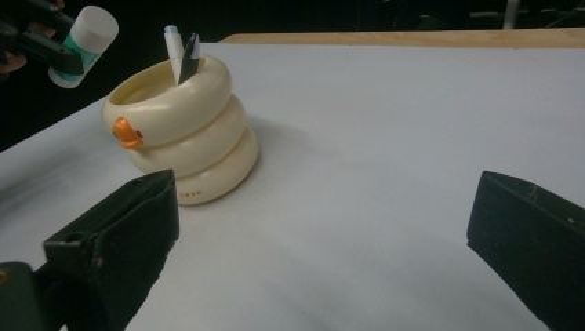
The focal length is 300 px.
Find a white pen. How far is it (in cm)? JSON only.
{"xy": [173, 40], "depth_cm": 24.3}
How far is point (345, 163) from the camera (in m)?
0.249
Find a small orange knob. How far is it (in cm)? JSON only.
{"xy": [129, 135], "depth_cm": 19.7}
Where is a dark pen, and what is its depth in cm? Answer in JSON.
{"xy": [189, 65], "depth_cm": 20.8}
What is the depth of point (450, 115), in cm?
26.0
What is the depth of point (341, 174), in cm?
24.2
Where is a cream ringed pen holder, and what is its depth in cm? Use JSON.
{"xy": [180, 127], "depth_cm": 20.4}
